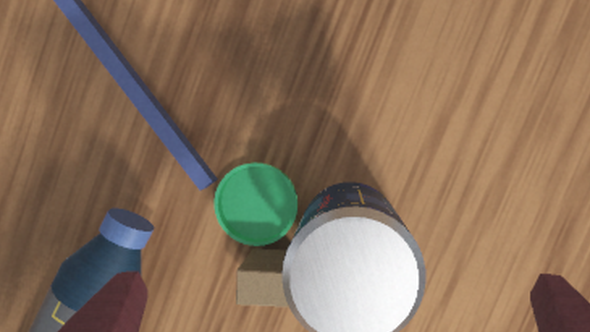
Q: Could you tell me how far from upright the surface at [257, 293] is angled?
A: Around 90 degrees.
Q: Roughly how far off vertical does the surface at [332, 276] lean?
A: Around 90 degrees.
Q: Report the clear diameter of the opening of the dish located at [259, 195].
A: Around 5cm.
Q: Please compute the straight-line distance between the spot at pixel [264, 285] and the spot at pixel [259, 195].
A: Around 7cm.
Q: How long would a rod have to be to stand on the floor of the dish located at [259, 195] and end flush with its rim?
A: Around 1cm.
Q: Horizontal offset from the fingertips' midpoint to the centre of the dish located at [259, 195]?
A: Around 6cm.
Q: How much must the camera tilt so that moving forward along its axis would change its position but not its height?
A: Around 83 degrees.
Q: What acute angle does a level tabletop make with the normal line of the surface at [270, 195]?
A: Around 90 degrees.
